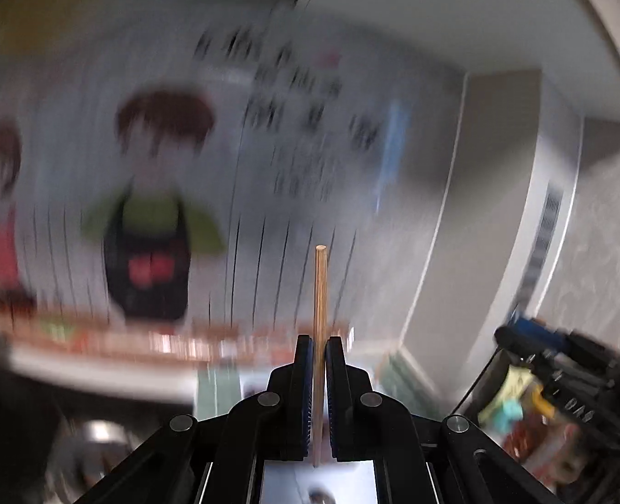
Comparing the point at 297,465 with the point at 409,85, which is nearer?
the point at 297,465

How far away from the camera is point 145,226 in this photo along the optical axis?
0.400 m

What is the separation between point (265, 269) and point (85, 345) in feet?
1.364

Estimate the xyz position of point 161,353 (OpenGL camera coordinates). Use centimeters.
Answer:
(-29.3, -19.3, -47.1)

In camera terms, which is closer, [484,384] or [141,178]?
[141,178]

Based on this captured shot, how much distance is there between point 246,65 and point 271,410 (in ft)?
1.462

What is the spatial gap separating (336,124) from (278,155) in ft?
0.352

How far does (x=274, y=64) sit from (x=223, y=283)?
1.218 ft

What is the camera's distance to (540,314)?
445 mm

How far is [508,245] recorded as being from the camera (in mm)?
370

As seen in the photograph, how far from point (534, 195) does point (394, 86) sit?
30.0 centimetres

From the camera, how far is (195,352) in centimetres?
49.1

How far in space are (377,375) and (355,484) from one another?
0.289m

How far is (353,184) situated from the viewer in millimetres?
469

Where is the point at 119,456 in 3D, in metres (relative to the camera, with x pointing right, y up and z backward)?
(-0.270, -0.275, -0.244)

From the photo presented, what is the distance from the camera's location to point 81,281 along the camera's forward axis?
39.0cm

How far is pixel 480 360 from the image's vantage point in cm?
44.1

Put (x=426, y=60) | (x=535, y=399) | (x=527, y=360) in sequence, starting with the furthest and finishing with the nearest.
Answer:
(x=426, y=60) > (x=535, y=399) > (x=527, y=360)

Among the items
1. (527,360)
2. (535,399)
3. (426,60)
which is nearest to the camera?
(527,360)

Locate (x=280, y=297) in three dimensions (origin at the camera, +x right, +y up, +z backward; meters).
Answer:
(-0.054, -0.083, -0.507)

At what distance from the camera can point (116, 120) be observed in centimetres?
32.8

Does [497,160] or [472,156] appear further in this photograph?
[472,156]

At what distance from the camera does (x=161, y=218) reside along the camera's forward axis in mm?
404
